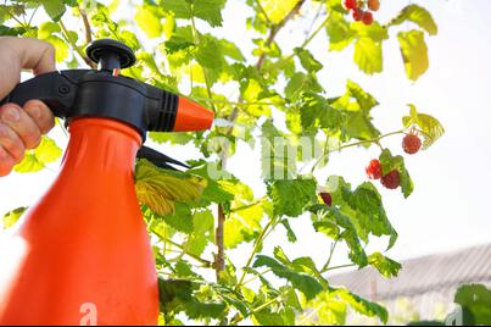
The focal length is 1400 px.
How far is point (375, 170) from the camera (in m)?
1.457
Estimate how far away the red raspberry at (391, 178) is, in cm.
143.3
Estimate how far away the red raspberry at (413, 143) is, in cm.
144.2
